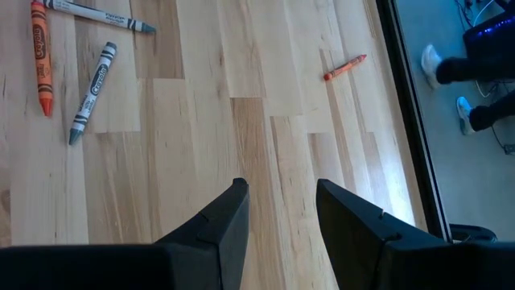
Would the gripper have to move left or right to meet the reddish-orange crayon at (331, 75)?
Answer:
right
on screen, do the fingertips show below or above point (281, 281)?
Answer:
above
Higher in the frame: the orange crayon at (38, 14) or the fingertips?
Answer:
the orange crayon at (38, 14)
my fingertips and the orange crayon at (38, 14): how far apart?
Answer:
~243 millimetres
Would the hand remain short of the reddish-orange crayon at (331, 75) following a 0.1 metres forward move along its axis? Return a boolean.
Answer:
true
